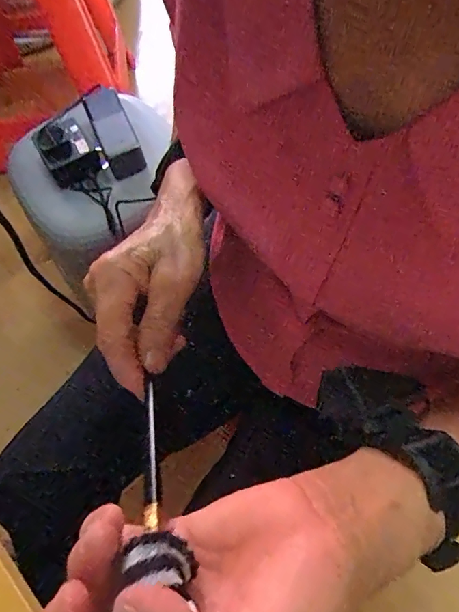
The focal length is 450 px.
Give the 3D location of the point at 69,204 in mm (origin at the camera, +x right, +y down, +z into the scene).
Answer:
(-239, -151, 670)

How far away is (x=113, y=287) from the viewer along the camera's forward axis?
0.265m

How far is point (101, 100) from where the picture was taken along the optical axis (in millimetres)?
671

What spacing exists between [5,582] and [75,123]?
1.915ft

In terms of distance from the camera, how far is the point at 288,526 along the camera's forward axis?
18.9 cm

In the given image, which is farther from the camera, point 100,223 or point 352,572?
point 100,223

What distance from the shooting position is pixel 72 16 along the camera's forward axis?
79.8 cm

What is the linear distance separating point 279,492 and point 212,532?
3.5 cm

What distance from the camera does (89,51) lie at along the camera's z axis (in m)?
0.843

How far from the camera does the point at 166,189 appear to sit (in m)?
0.326

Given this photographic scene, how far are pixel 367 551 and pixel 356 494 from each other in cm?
2.7

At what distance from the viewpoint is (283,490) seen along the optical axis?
20.6cm

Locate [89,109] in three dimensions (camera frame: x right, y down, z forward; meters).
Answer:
(-0.209, -0.293, 0.670)

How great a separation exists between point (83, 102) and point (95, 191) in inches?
5.38

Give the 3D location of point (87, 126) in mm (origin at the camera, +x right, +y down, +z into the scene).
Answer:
(-210, -265, 662)

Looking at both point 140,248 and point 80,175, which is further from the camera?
point 80,175

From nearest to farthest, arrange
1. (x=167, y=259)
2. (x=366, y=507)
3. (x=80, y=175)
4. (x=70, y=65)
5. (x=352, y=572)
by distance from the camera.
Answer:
(x=352, y=572) → (x=366, y=507) → (x=167, y=259) → (x=80, y=175) → (x=70, y=65)

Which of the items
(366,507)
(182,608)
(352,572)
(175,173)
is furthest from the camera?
(175,173)

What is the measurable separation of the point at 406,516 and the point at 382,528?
1.5cm

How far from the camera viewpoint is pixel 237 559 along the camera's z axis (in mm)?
184

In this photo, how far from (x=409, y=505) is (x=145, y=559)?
0.121 meters

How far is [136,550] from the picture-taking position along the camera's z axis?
18.1cm

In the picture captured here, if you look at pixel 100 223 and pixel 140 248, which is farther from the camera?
pixel 100 223
